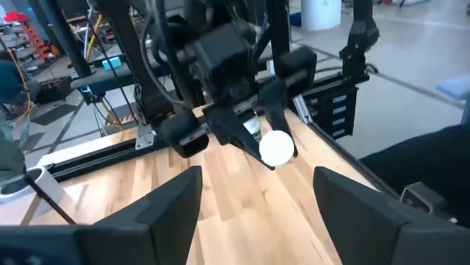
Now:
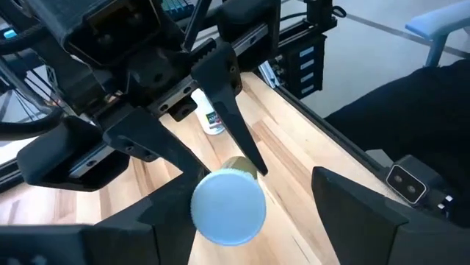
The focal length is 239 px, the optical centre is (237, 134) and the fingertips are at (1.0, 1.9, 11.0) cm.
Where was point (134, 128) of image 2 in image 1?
[225, 118]
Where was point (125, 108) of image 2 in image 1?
[220, 107]
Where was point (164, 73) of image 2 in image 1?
[244, 91]
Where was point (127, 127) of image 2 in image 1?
[221, 117]
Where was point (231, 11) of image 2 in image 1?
[288, 61]
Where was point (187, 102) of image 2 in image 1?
[251, 112]
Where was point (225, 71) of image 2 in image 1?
[279, 94]
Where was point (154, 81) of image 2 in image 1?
[238, 95]
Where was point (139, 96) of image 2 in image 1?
[226, 103]
